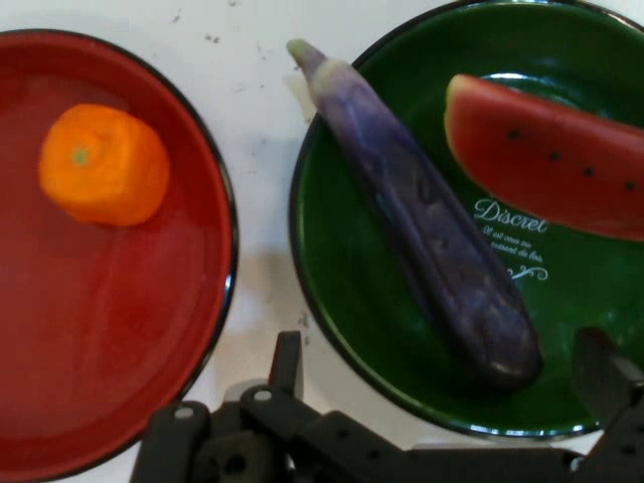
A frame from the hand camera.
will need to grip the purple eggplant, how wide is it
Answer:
The purple eggplant is roughly 3.9 centimeters across.
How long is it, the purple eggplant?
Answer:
The physical length of the purple eggplant comes to roughly 22.2 centimeters.
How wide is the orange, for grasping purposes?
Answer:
For the orange, the width is 6.7 centimeters.
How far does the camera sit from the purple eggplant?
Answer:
The distance between the lens and the purple eggplant is 29.3 centimeters.
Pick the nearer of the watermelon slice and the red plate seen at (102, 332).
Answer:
Of the watermelon slice and the red plate seen at (102, 332), the one in front from the camera's view is the watermelon slice.
